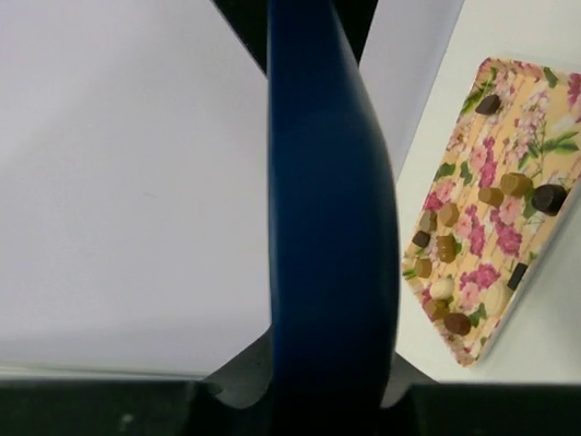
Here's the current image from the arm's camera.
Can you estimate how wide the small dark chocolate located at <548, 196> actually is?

2.5 cm.

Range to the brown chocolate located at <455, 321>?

47.5 cm.

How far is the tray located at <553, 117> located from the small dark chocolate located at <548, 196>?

8.2 cm.

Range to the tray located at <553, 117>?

39.4 cm.

